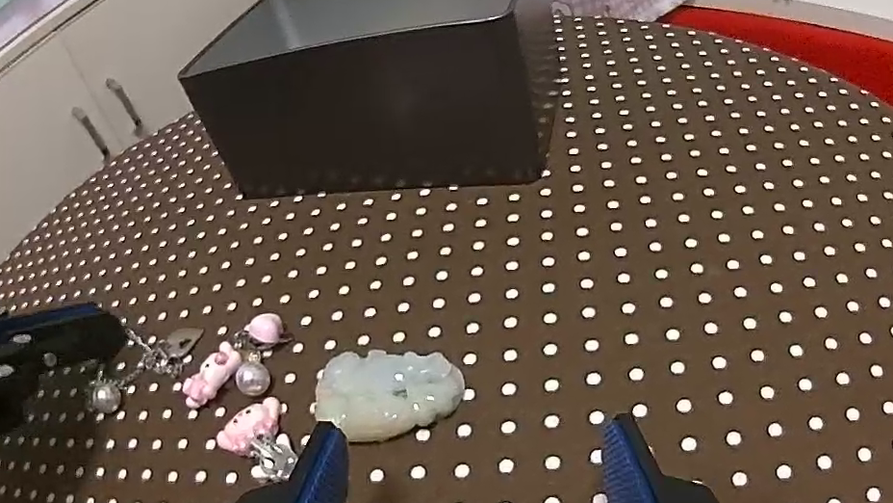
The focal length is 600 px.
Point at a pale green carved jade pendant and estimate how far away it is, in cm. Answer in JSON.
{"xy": [389, 393], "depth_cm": 16.4}
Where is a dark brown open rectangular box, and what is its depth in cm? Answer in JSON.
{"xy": [372, 77], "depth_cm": 19.9}
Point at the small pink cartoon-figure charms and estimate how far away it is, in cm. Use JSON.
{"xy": [212, 377], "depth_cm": 18.1}
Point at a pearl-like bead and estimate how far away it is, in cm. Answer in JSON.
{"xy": [106, 396], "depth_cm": 19.0}
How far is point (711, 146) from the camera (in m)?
0.22
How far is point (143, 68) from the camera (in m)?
0.77
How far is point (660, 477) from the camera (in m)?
0.10
